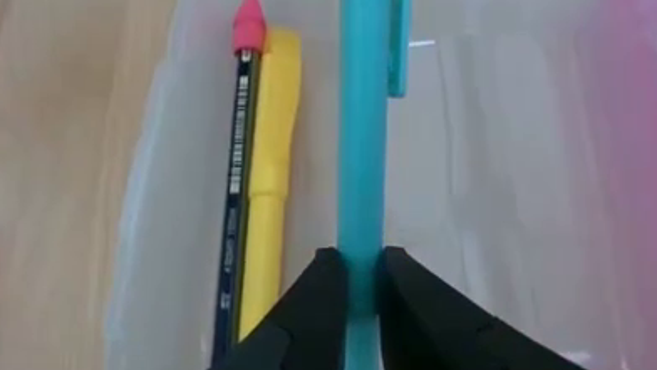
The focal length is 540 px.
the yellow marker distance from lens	0.159 m.
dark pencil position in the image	(238,174)
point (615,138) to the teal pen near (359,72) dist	0.101 m.
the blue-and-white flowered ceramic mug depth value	Not found.
